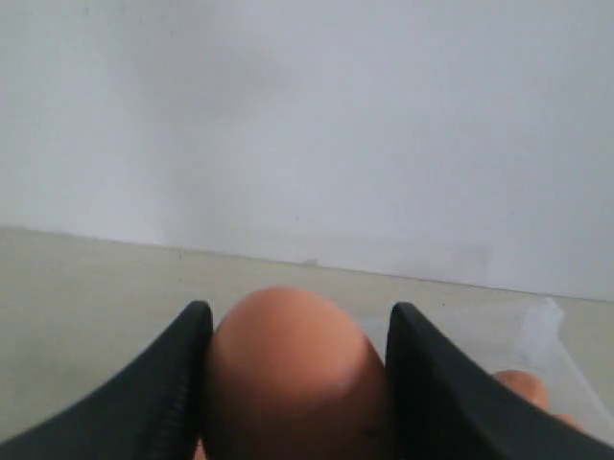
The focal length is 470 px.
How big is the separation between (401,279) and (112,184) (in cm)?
37.5

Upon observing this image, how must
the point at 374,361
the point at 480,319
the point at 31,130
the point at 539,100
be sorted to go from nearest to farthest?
1. the point at 374,361
2. the point at 539,100
3. the point at 480,319
4. the point at 31,130

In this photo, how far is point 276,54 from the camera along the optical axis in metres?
0.458

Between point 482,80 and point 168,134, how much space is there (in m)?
0.334

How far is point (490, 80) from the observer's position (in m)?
0.422

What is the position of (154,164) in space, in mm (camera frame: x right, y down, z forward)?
(-179, -55, 565)

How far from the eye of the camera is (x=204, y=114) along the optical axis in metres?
0.513

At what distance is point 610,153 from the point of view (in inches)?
16.92

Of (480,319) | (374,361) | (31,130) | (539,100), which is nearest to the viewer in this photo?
(374,361)

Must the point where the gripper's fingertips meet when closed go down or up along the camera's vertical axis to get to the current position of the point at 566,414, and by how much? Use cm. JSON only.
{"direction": "down", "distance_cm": 13.8}

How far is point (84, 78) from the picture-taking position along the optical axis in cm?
52.5

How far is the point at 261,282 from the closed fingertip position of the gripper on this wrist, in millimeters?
451

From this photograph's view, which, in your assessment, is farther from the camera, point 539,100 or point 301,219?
point 301,219

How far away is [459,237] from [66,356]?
1.400 ft

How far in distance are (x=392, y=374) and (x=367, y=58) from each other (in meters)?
0.374

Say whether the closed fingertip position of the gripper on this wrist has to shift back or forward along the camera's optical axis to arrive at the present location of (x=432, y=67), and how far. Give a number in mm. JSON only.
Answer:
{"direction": "forward", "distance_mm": 308}

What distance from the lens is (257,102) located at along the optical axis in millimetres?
489

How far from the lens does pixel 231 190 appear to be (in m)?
0.558

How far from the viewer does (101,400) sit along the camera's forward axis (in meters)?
0.075

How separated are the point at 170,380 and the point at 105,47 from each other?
0.500m

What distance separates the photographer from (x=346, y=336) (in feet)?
0.338

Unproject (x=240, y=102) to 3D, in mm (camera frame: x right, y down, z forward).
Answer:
(-68, -114, 495)

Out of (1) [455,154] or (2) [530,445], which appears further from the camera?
(1) [455,154]

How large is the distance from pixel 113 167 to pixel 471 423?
0.582 m

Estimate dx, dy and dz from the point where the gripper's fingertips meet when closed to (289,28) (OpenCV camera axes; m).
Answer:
(-0.015, -0.202, 0.322)

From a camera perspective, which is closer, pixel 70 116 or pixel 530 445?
pixel 530 445

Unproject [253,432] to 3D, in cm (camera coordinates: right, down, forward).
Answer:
(-1.0, 4.1, 8.9)
